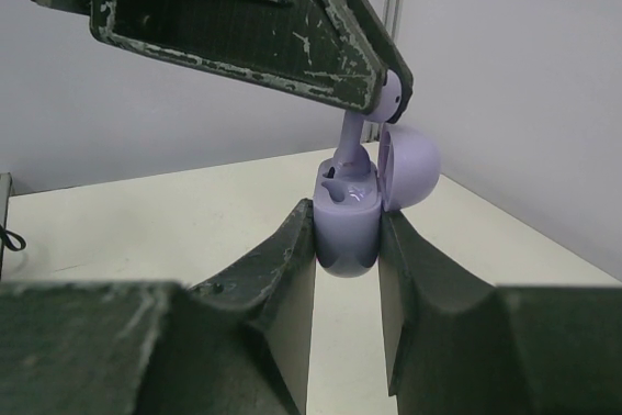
What depth does the camera see the lilac charging case at in mm? Just the number. 123
depth from camera for the lid seen at (408,156)
(Unit: mm) Just the number. 121
The lid seen at (408,156) width in mm? Just the number. 19
